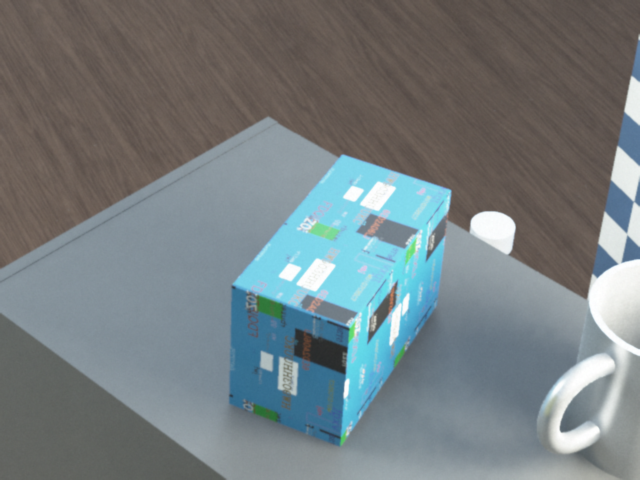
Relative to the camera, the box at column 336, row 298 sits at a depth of 759 millimeters.
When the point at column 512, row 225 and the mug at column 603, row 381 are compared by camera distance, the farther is the point at column 512, row 225.
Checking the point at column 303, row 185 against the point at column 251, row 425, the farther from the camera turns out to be the point at column 303, row 185.
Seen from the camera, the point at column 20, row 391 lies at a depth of 879 millimeters.
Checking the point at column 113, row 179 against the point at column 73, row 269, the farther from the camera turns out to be the point at column 113, row 179.
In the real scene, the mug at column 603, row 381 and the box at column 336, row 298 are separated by 127 millimeters, point to point.
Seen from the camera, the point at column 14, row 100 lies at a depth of 2706 millimeters.
